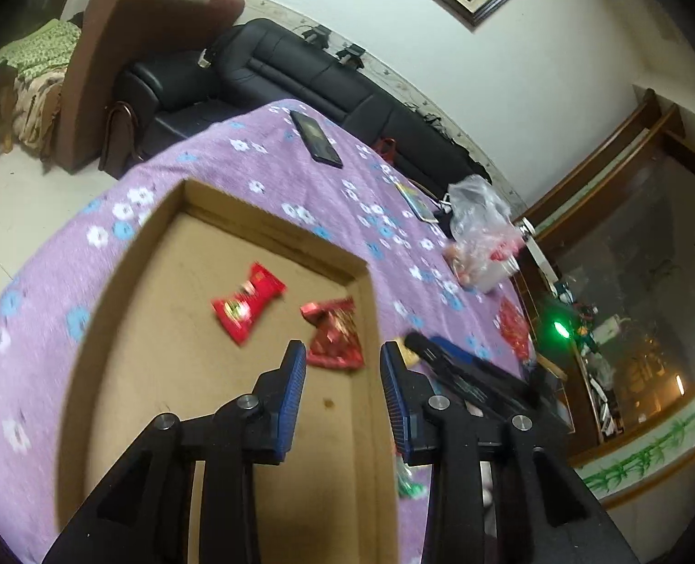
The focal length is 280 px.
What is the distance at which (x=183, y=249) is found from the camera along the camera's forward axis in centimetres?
20.6

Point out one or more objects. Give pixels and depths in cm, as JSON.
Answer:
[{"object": "black phone", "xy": [317, 137], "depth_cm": 49.5}, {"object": "black sofa", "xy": [273, 71], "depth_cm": 109.7}, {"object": "shallow cardboard box", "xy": [131, 277], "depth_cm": 15.1}]

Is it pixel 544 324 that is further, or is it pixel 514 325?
pixel 514 325

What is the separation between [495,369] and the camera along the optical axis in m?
0.251

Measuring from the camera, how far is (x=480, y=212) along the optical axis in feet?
1.891

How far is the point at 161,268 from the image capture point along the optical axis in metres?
0.184

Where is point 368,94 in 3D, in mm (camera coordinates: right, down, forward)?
(115, -986, 1241)

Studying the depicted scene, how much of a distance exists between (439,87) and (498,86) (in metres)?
0.396

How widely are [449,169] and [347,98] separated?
28.46 inches

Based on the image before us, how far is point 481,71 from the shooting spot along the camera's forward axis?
120.6 centimetres

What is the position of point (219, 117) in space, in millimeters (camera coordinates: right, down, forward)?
(-562, -730, 1006)

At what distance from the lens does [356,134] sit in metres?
1.310

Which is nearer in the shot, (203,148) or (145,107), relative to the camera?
(203,148)

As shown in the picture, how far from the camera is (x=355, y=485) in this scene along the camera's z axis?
18.2cm

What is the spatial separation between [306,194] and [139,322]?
27.4cm

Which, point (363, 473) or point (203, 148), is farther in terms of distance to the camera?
point (203, 148)

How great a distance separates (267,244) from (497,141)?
1.873m

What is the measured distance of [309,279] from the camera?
283 millimetres
